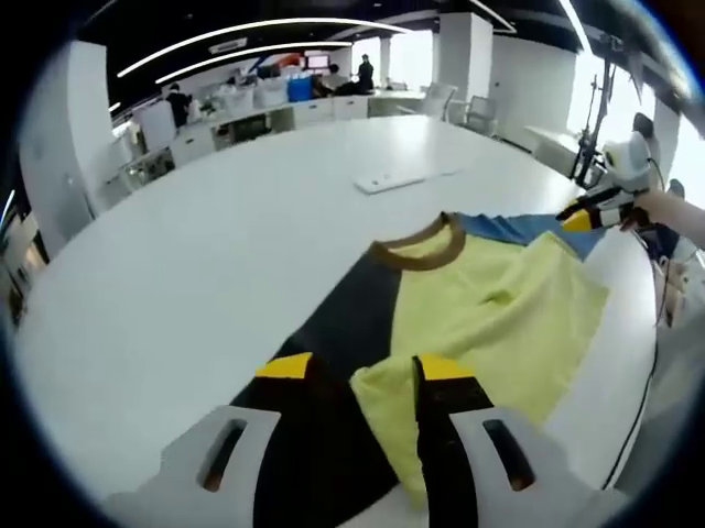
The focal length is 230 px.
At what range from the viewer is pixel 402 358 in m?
0.164

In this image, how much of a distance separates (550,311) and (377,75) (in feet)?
22.155

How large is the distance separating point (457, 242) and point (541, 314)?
0.141 meters

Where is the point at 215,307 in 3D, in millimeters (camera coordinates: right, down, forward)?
(-159, 54, 214)

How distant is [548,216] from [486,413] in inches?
18.23

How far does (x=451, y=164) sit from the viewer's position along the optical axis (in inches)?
19.63

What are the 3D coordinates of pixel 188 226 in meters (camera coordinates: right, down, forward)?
(-0.306, -0.056, 0.329)

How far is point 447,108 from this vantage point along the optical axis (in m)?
1.937

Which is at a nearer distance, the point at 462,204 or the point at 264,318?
the point at 264,318

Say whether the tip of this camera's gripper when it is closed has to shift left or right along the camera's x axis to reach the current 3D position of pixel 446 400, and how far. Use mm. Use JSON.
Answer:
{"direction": "right", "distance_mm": 33}

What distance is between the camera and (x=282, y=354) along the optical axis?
0.181 metres

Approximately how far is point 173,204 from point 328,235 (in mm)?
418

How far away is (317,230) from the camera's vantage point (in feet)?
1.011

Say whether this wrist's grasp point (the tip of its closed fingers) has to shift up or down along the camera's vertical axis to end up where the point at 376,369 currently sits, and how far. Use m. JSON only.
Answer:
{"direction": "down", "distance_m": 0.031}

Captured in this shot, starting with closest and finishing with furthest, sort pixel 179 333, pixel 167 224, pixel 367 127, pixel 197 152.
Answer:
1. pixel 179 333
2. pixel 167 224
3. pixel 367 127
4. pixel 197 152

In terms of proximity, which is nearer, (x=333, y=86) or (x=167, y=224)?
(x=167, y=224)

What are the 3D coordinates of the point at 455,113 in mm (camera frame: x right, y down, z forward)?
(1404, -2150, 2810)

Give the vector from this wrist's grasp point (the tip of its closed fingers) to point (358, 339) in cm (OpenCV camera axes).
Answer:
(0.0, 2.0, 6.8)

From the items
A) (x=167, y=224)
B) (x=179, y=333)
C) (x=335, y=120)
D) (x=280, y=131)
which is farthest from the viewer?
(x=280, y=131)

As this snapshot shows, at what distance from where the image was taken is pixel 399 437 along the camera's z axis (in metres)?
0.120

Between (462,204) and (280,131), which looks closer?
(462,204)

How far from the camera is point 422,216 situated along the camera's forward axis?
13.10 inches

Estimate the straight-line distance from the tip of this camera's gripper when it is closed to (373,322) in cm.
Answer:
8.2

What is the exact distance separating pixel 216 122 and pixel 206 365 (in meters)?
2.194

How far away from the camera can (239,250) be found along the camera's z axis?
0.280m

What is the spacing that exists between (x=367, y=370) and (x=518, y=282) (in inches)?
7.36

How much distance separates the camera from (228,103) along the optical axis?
4.760ft
